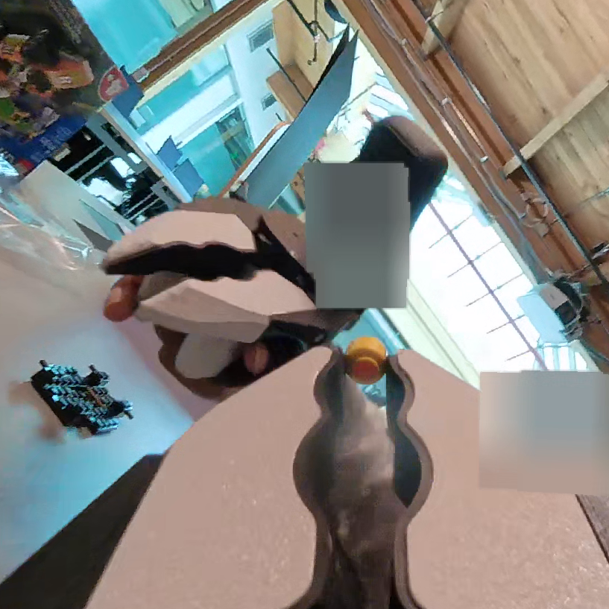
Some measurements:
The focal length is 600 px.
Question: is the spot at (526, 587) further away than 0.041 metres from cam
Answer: yes

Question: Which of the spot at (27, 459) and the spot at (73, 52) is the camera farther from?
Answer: the spot at (73, 52)

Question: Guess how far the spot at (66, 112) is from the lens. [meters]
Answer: 0.588 metres

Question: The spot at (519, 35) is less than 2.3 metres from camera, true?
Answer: no

